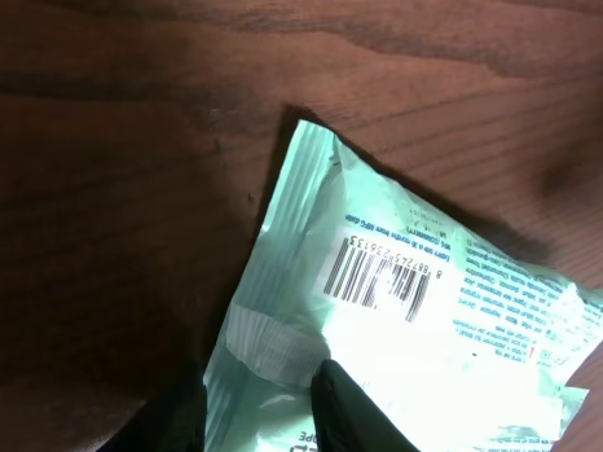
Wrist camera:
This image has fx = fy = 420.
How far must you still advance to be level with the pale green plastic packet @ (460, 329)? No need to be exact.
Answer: 2 cm.
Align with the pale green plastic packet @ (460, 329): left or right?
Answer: Right.
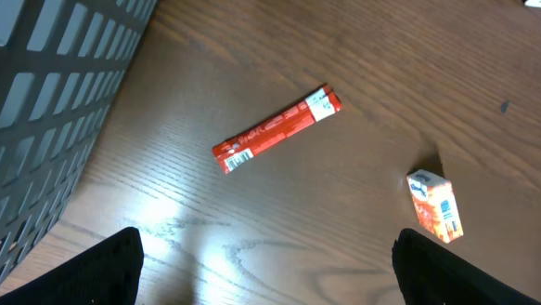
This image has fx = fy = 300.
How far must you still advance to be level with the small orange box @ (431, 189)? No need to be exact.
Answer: 21 cm.
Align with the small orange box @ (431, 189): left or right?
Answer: Right.
